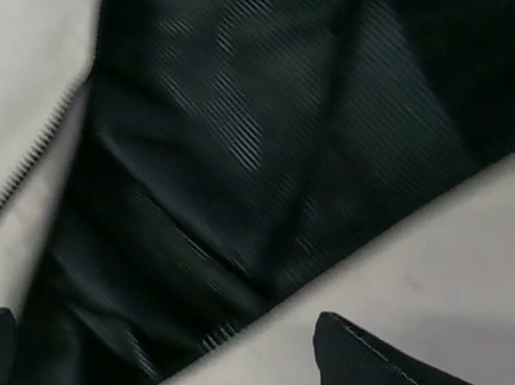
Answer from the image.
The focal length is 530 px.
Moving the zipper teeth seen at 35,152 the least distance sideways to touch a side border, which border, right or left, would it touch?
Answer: Left
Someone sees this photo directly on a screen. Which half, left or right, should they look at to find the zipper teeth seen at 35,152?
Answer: Left
